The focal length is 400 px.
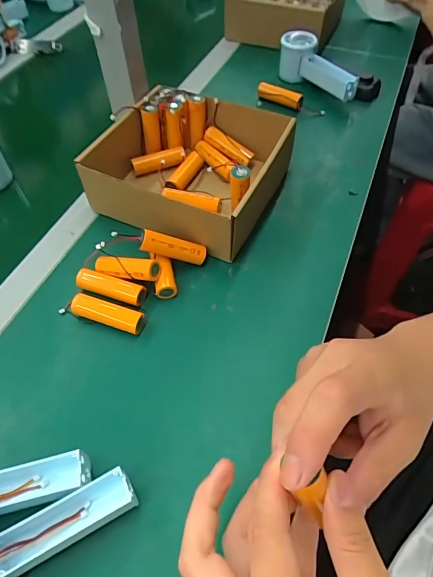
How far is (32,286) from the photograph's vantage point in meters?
0.443

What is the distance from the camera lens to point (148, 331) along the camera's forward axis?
396 mm

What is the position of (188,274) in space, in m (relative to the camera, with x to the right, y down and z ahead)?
(-0.030, -0.015, 0.434)

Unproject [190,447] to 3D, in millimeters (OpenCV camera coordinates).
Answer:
(-22, 134, 339)

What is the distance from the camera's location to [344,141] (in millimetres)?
580

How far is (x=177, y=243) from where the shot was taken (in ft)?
1.380

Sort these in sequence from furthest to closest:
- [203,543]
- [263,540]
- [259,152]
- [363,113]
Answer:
[363,113]
[259,152]
[203,543]
[263,540]

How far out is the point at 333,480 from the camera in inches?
8.15

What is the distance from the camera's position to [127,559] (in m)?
0.290

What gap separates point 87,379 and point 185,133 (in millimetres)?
339

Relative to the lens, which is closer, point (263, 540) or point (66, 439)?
point (263, 540)

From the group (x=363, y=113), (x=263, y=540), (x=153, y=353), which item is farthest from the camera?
(x=363, y=113)

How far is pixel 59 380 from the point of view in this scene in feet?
1.235

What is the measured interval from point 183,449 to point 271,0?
73.2cm

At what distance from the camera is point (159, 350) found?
0.385 metres

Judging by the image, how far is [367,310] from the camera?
1.004 meters

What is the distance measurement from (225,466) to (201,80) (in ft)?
2.668

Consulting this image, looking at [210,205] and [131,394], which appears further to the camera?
[210,205]

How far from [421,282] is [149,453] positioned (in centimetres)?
125.5

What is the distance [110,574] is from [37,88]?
1.221 metres

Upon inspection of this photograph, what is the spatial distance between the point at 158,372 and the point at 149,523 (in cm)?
12.1

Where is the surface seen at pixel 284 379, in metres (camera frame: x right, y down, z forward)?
(0.061, 0.082, 0.365)

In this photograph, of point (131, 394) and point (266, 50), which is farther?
point (266, 50)
